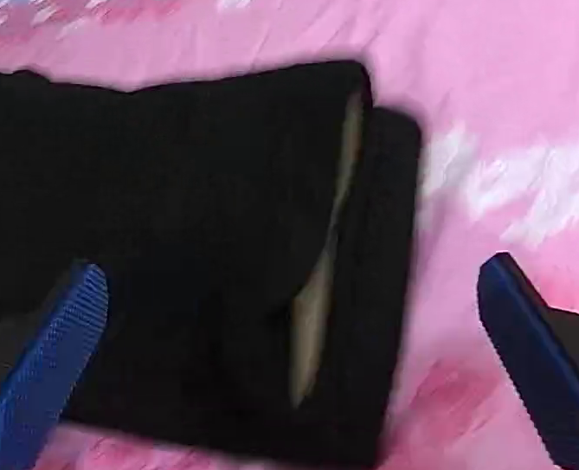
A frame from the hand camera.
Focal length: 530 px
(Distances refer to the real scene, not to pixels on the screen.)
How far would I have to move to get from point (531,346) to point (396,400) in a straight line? approx. 0.126m
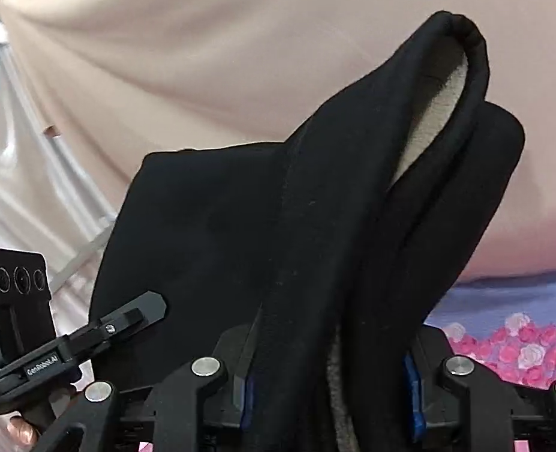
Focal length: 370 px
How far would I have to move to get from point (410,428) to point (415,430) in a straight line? approx. 0.005m
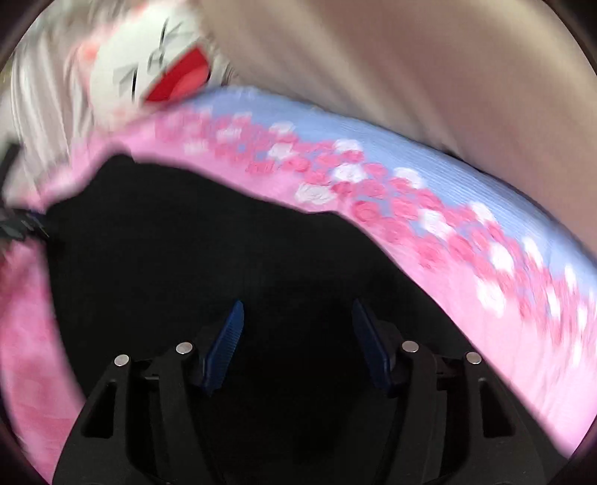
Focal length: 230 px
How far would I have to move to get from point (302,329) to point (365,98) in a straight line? approx. 0.309m
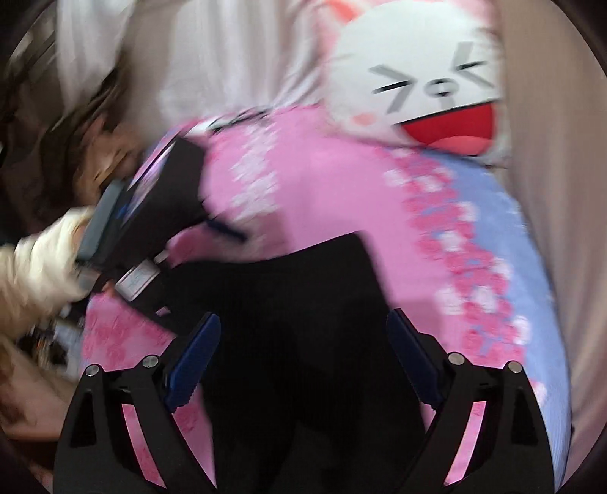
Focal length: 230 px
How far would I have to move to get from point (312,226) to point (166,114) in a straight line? approx. 0.540m
